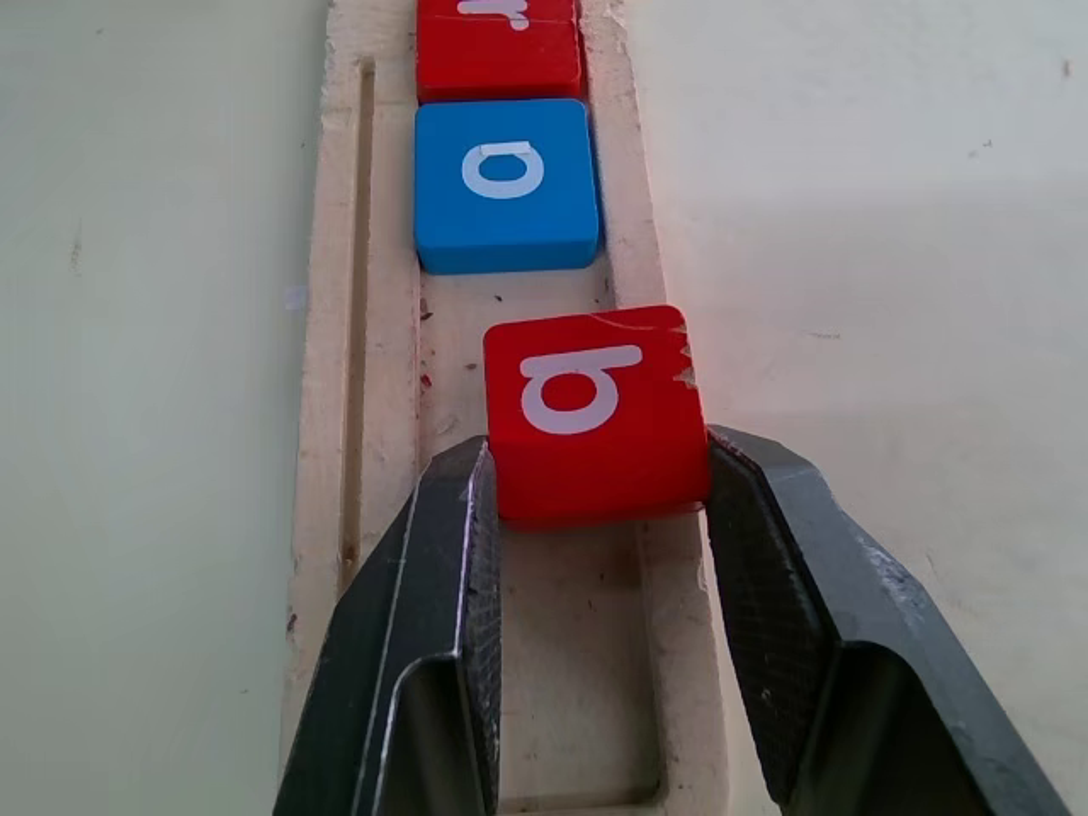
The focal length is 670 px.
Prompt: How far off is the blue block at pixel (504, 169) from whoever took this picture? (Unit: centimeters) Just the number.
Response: 11.5

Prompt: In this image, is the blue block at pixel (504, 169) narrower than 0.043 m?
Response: yes

